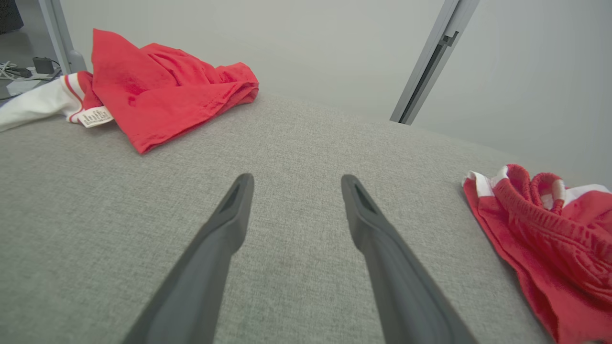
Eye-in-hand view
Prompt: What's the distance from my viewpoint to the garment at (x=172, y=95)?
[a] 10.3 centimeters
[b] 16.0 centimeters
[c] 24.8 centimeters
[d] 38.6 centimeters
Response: [c]

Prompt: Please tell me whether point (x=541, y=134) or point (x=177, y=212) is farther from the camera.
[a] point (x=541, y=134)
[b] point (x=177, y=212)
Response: [a]

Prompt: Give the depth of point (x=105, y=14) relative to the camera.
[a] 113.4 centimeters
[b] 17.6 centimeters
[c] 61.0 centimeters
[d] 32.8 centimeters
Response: [c]

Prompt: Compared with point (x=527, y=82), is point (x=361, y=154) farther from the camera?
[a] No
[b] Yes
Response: [a]

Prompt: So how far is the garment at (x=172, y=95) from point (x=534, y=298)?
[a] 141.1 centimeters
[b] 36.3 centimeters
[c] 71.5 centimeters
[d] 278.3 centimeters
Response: [b]

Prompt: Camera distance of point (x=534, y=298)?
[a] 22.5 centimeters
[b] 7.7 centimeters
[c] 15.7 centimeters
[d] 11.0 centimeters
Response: [c]

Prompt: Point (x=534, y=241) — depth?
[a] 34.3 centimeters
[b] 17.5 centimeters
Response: [b]

